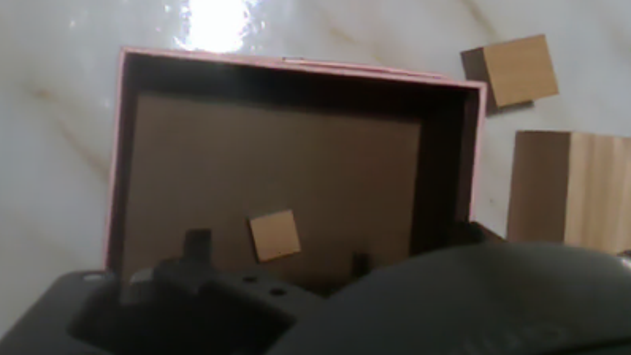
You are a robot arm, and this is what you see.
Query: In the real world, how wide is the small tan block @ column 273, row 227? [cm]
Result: About 2.1 cm.
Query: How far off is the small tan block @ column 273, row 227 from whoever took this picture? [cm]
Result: About 34.8 cm.
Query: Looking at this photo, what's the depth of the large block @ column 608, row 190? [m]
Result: About 0.305 m.
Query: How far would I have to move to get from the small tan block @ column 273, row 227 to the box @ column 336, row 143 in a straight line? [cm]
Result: About 5.2 cm.
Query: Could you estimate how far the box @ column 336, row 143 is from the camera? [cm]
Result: About 35.7 cm.
